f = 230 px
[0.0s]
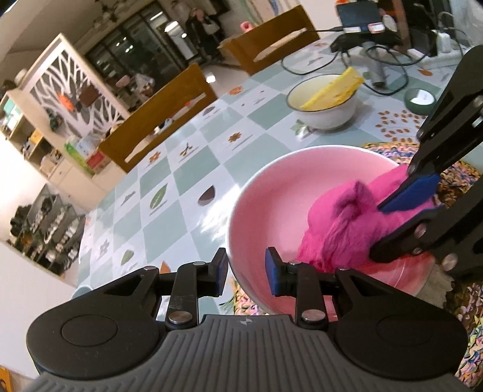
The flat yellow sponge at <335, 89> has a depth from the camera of 260mm.
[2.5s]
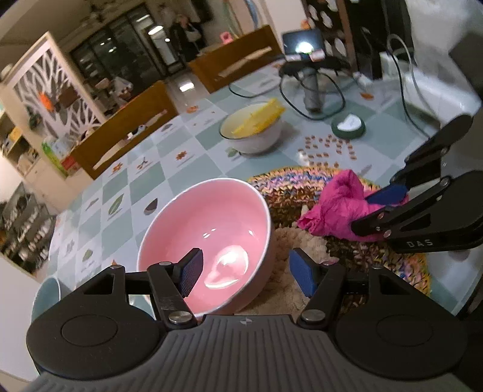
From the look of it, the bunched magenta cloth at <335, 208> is 204mm from the camera.
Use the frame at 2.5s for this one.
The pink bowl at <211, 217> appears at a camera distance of 284mm.
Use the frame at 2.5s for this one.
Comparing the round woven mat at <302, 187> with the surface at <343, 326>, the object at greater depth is the round woven mat at <302, 187>.
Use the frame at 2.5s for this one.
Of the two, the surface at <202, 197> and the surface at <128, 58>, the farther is the surface at <128, 58>.
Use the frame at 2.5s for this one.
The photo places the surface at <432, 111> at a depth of 261mm.
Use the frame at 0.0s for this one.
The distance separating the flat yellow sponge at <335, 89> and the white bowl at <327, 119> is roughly 48mm.
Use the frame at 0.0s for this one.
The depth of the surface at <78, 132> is 2011mm.
